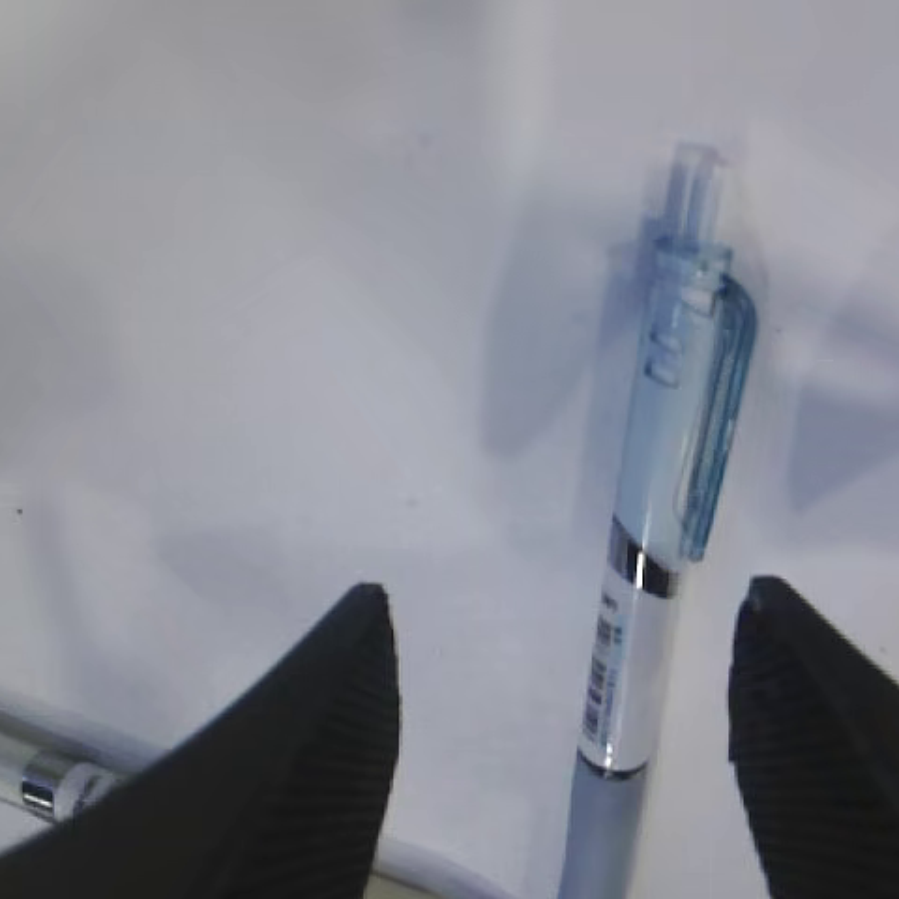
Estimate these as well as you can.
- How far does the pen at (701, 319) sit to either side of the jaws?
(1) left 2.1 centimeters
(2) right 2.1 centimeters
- (2) right 2.1 centimeters
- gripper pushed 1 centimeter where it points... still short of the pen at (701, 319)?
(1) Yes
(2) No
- (1) Yes
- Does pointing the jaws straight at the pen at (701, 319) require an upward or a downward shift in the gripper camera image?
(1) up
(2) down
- (1) up
